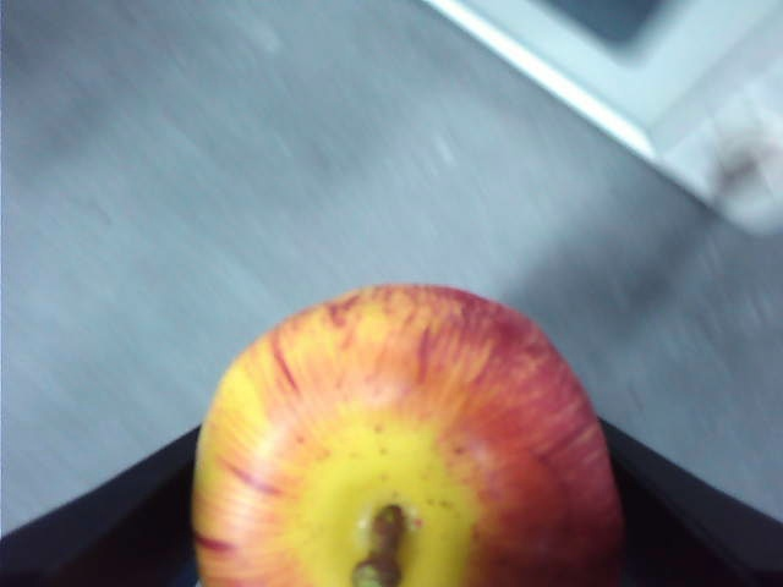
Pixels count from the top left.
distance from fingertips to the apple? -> Approximately 5.6 centimetres
